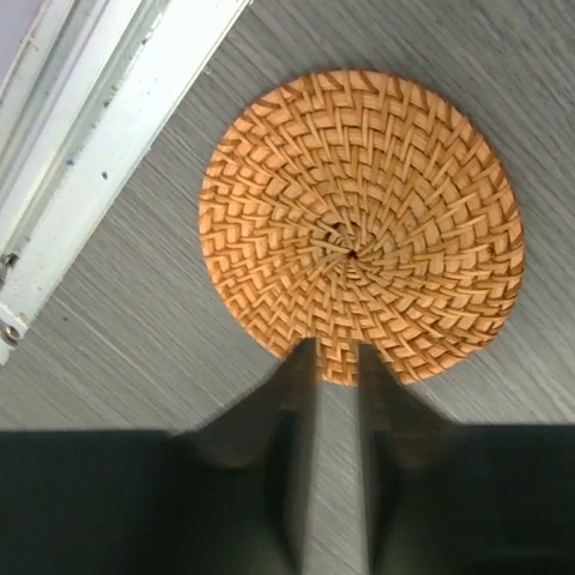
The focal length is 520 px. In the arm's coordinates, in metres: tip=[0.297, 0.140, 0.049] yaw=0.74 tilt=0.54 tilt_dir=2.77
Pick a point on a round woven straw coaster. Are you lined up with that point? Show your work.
Round woven straw coaster: at (363, 232)
Spot straight below the gripper: (355, 311)
Error right in the picture ≈ 0.002 m
Error up in the picture ≈ 0.028 m
Picture right, in the arm's axes = (cos(yaw), sin(yaw)) = (cos(0.74), sin(0.74)) = (0.738, 0.674)
Picture up, in the arm's axes = (-sin(yaw), cos(yaw)) = (-0.674, 0.738)
Move = error right × picture right + error up × picture up = 0.002 × (0.738, 0.674) + 0.028 × (-0.674, 0.738) = (-0.017, 0.022) m
New position = tip + move = (0.297, 0.140) + (-0.017, 0.022) = (0.280, 0.162) m
Length of the move = √((-0.017)² + 0.022²) = 0.028 m
Lined up (within 0.02 m)? 0.028 ≥ 0.02, so no
